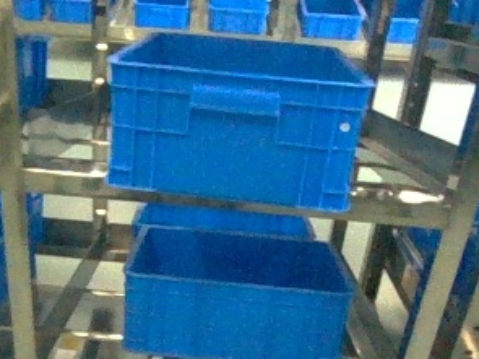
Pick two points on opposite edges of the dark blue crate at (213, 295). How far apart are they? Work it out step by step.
Physical size ≈ 40.6 cm
Opposite edges: (125, 287), (348, 309)
Apparent size = √((348 − 125)² + (309 − 287)²) = 224 px
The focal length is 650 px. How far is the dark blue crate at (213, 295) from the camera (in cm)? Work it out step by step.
Depth = focal length × physical size ÷ apparent size = 650 × 40.6 ÷ 224 = 117.8 cm
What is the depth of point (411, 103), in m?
1.502
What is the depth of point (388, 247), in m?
1.687
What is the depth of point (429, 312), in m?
1.007
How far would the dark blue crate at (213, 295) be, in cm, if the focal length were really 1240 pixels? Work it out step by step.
Depth = focal length × physical size ÷ apparent size = 1240 × 40.6 ÷ 224 = 224.8 cm
